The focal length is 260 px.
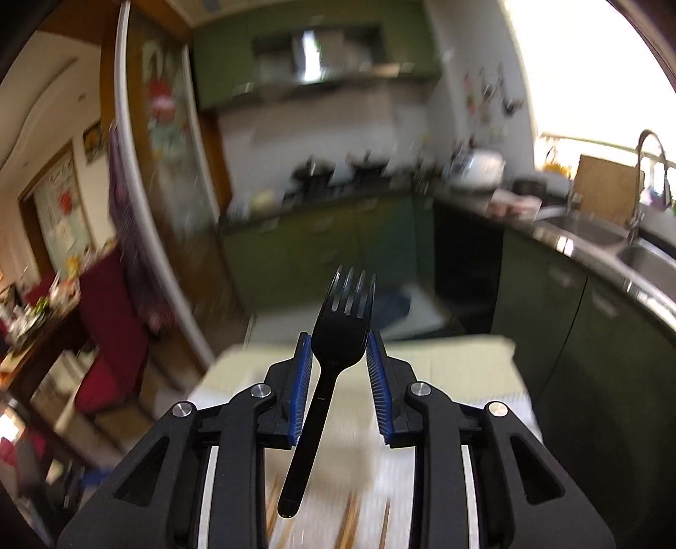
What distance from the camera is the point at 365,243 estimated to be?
171.9 cm

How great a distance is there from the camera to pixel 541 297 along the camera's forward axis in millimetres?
658

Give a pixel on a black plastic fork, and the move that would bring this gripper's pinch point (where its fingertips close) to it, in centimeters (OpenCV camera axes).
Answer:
[343, 317], offset (0.3, -1.6, 1.0)

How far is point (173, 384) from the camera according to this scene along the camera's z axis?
51.33 inches

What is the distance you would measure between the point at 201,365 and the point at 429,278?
1.568m

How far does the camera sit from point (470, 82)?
3.972ft

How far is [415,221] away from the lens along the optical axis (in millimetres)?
1676

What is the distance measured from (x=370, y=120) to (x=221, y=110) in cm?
118.7

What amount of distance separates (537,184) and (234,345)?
6.069 ft

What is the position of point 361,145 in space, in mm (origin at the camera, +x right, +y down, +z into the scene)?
(209, -1090, 1920)

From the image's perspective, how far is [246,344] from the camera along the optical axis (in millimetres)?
1684

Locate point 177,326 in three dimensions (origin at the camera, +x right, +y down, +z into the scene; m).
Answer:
(-0.838, 0.252, 1.183)

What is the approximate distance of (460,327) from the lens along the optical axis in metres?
1.353

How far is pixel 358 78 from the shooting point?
1368mm

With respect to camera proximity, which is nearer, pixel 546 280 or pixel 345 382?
pixel 345 382

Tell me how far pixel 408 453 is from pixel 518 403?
0.623 feet

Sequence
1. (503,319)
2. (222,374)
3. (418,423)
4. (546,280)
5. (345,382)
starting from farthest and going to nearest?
(503,319)
(546,280)
(222,374)
(345,382)
(418,423)

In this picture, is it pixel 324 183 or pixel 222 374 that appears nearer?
pixel 222 374
